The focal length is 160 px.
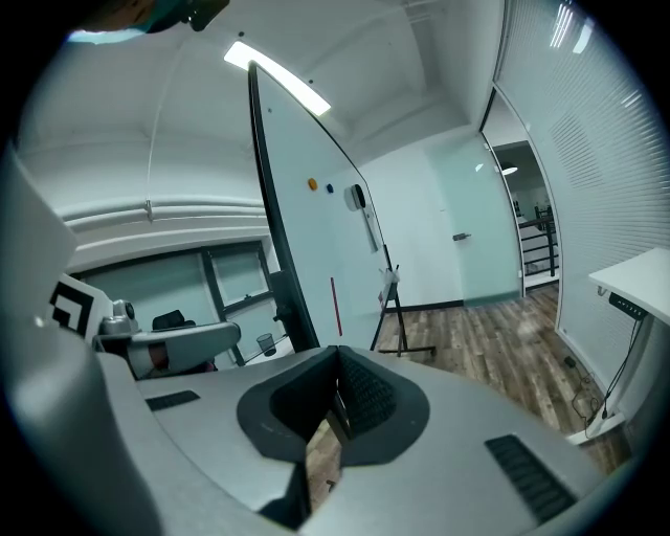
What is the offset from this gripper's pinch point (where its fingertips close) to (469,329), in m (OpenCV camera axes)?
(1.511, 0.644, 1.323)

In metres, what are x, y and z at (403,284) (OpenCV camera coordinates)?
(1.035, 0.251, 2.372)

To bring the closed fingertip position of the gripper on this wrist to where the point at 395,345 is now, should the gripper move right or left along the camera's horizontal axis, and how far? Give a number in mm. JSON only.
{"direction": "right", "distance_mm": 675}

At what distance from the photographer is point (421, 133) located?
5.791 ft

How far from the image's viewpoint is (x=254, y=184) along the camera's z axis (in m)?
2.16

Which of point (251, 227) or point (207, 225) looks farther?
point (251, 227)

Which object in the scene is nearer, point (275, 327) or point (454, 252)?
point (454, 252)

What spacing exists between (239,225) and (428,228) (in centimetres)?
263.9

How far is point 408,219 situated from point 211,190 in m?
2.75

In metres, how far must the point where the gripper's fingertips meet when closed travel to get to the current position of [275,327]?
2.71

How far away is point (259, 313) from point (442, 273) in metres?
2.79

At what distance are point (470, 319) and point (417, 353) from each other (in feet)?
2.88

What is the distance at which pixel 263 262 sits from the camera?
2436 mm

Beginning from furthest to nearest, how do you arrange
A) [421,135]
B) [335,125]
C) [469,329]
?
[335,125] > [421,135] > [469,329]

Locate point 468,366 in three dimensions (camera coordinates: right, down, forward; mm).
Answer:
(1122, 848, 992)

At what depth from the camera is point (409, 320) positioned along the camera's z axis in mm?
2118

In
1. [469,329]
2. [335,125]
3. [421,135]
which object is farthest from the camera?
[335,125]

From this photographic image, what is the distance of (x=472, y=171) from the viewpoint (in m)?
1.49

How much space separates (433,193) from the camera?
1856 mm

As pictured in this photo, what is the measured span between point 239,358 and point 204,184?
7.770 feet

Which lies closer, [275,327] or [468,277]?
[468,277]

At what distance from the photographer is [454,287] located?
6.375 ft

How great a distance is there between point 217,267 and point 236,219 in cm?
70.9

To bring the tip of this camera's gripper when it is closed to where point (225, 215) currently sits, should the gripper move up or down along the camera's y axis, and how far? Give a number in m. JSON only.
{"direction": "up", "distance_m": 0.685}

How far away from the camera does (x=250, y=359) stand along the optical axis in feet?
6.46

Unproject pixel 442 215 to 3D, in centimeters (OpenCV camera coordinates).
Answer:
(141.9, -72.2, 186.0)

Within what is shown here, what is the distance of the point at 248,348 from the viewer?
78.06 inches
